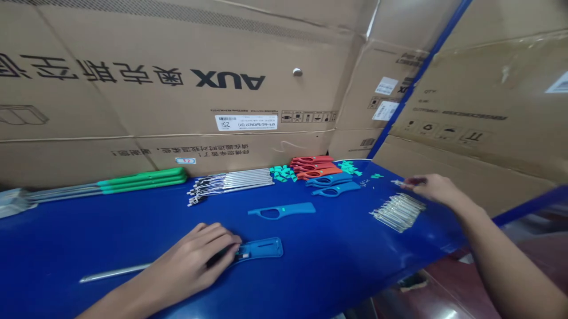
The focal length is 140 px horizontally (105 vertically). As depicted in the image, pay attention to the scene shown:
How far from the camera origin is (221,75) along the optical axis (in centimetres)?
27.1

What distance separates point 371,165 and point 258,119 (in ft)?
1.809

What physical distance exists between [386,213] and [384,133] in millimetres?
380

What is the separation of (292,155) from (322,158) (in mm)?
107

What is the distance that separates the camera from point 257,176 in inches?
16.96

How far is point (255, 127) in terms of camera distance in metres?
0.363

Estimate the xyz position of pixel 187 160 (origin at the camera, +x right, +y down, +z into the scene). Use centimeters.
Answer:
(-27.1, 0.3, 38.0)

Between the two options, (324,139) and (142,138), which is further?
(324,139)

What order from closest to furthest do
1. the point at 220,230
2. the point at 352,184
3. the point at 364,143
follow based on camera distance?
1. the point at 220,230
2. the point at 352,184
3. the point at 364,143

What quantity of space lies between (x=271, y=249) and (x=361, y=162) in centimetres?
58.3

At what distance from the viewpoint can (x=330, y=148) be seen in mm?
528

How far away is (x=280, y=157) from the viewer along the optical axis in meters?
0.467

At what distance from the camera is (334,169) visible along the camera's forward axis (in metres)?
0.461

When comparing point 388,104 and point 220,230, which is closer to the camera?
point 220,230

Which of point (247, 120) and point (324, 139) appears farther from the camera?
point (324, 139)

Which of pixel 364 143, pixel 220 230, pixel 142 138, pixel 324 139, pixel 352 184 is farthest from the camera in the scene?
pixel 364 143

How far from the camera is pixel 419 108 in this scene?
41.9cm

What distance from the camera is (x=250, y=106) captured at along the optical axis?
323mm

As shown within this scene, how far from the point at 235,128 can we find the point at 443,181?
1.578ft

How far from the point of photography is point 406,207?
35.5cm

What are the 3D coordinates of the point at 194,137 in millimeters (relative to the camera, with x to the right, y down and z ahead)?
(-224, -70, 338)

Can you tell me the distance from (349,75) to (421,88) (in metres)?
0.231

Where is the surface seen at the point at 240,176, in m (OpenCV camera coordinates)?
(-0.144, 0.068, 0.425)
